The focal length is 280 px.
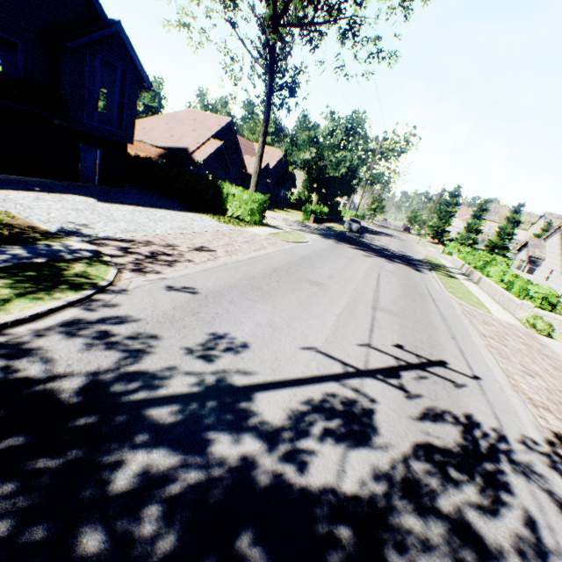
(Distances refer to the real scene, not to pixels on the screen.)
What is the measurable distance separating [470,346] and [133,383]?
382 inches

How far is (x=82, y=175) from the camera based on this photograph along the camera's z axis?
17.6m

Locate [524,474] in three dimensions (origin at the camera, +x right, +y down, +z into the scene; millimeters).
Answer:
(3865, 3071, 4457)

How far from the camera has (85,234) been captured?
9.36m

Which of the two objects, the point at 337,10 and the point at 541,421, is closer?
the point at 541,421

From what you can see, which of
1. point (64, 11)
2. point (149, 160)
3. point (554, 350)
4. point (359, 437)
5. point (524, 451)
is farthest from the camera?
point (149, 160)

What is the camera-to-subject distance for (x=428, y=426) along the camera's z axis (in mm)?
4930

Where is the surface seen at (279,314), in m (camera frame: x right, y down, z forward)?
(-0.04, 0.90, 7.51)

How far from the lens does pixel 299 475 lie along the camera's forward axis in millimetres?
3455

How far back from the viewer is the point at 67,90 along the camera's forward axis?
14.5m

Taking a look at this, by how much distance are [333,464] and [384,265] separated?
668 inches

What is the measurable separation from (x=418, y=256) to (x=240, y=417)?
30.4 meters

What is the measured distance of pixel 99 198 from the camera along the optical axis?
15.1 m

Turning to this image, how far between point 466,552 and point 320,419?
83.4 inches

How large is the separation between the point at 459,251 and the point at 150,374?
161 feet

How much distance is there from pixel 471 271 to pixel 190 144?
27166mm

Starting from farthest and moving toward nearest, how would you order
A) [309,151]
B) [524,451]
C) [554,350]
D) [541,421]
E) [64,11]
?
[309,151], [64,11], [554,350], [541,421], [524,451]

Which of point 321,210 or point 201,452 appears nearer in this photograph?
point 201,452

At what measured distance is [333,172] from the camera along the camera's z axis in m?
35.7

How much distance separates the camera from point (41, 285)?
5633mm

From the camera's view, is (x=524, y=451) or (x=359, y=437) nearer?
(x=359, y=437)

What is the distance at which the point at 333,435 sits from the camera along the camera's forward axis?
4.17 meters

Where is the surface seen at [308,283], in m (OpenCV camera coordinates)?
(1.07, 0.08, 10.84)
